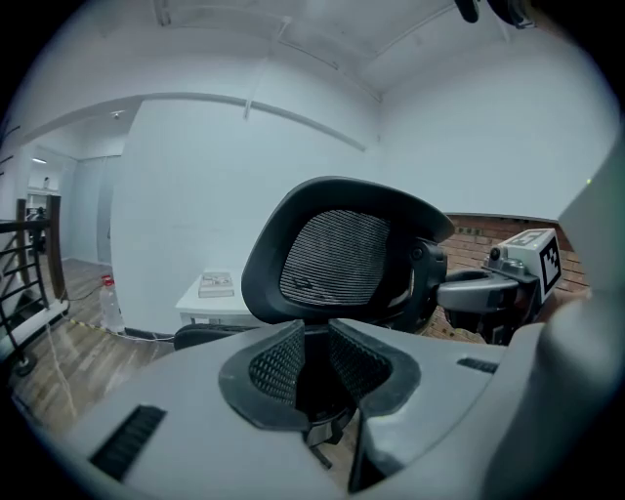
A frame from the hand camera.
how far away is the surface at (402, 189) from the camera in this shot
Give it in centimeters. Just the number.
125.7

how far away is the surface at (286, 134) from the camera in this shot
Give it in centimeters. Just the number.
108.0

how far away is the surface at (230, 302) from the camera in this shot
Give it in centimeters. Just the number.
62.3

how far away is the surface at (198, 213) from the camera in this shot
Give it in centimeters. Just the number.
92.9

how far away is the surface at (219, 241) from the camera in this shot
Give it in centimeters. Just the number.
103.2

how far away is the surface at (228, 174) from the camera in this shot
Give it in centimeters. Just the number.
96.6

